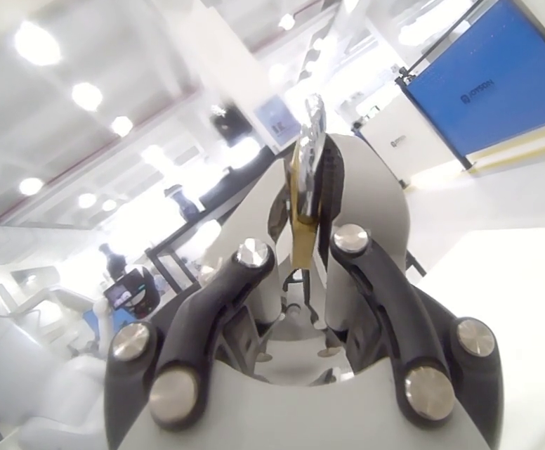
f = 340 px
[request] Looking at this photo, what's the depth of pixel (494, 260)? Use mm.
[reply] 558
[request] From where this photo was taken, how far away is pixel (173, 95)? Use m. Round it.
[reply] 5.16
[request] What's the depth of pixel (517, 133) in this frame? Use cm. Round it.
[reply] 230
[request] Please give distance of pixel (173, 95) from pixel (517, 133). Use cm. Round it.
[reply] 466
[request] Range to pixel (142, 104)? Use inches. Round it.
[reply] 195
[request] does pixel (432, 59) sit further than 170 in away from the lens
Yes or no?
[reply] No
